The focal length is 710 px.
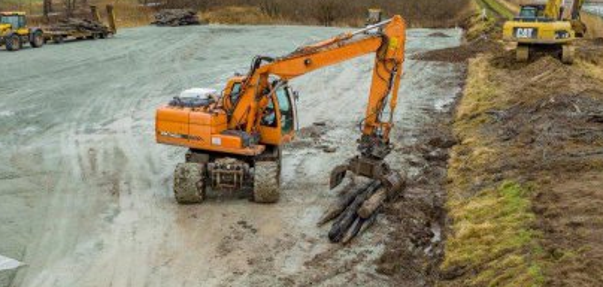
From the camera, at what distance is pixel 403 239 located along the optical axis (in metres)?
11.7

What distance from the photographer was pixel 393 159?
16537mm

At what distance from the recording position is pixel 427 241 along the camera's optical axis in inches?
463

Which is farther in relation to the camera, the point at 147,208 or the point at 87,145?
the point at 87,145

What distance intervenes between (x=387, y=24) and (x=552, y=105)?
7.10m

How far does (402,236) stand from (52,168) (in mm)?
8288

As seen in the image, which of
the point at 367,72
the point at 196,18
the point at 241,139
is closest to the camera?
the point at 241,139

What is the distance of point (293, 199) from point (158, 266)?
144 inches

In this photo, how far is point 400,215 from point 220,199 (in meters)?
3.47

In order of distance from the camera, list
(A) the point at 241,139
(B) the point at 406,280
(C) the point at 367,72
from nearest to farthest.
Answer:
(B) the point at 406,280, (A) the point at 241,139, (C) the point at 367,72

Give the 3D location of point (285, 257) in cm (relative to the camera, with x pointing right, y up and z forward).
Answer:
(-24, -178, 1101)

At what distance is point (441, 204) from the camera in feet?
44.2

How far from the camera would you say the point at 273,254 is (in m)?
11.1

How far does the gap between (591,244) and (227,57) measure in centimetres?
2751

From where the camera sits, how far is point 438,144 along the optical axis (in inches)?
696

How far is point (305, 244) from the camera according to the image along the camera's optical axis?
37.8 feet

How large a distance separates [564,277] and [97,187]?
30.7ft

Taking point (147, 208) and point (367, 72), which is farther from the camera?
point (367, 72)

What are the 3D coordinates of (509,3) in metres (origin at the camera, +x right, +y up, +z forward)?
(21.85, 14.61, 74.73)

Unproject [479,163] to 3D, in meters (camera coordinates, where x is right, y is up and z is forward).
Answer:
(3.81, -0.43, 15.07)

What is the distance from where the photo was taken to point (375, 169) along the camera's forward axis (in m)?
12.8

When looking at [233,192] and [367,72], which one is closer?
[233,192]

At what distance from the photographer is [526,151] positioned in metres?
14.7
